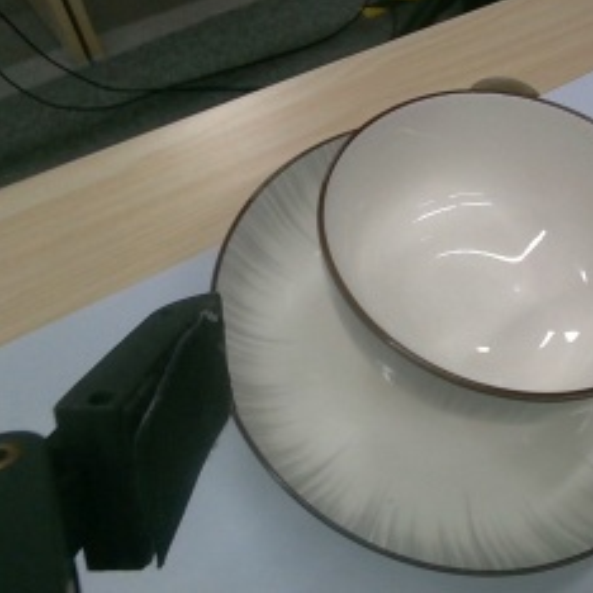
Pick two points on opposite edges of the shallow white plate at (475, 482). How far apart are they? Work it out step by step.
Physical size: about 15.6 cm
Edge pixels: (231, 234), (569, 559)
Size in the image = sqrt((569 - 231)^2 + (559 - 234)^2) = 469 px
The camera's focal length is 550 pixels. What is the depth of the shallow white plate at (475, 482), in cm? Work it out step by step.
Distance from the camera = focal length * physical size / size in the image = 550 * 15.6 / 469 = 18.3 cm
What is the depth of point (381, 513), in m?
0.169
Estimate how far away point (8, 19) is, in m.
1.253
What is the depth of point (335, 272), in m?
0.150
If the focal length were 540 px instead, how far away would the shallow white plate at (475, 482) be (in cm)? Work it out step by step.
Distance from the camera = focal length * physical size / size in the image = 540 * 15.6 / 469 = 18.0 cm
